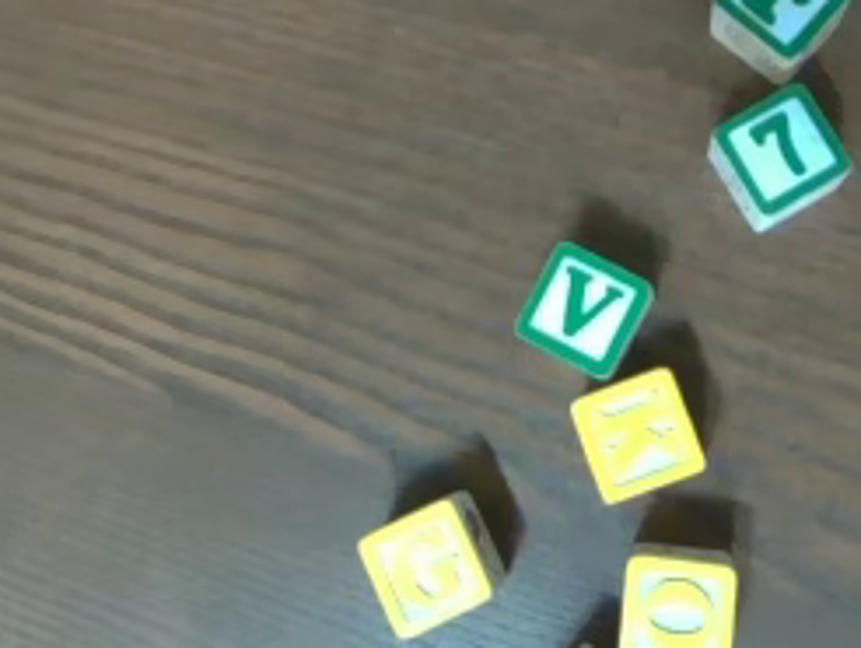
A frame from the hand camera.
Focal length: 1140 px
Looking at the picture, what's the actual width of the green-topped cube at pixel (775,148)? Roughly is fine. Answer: Around 3 cm
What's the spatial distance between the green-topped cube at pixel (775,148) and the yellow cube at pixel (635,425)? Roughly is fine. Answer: Around 9 cm
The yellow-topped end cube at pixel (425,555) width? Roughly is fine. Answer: Around 3 cm
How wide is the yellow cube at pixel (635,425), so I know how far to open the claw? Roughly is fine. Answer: Around 3 cm
